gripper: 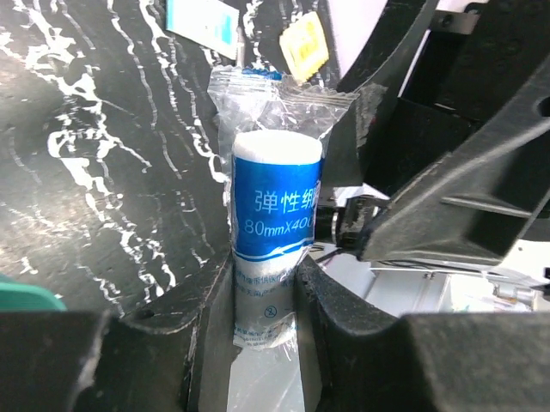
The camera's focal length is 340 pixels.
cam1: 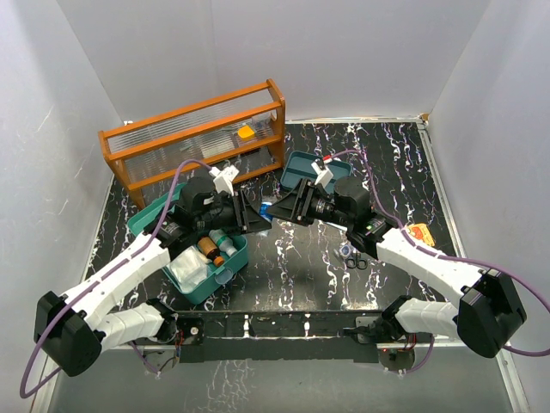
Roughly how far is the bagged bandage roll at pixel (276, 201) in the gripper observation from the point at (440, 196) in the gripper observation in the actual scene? ~54 millimetres
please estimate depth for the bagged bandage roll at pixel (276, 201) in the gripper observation Its depth is about 105 millimetres.
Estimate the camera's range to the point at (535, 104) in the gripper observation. I'd estimate 112 millimetres.
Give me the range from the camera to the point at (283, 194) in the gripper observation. 104 millimetres, roughly.
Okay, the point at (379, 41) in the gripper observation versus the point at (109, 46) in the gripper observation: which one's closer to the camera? I'd say the point at (379, 41) in the gripper observation.
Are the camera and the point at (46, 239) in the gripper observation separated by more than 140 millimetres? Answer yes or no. yes
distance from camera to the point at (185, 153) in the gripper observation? 365 millimetres, roughly.
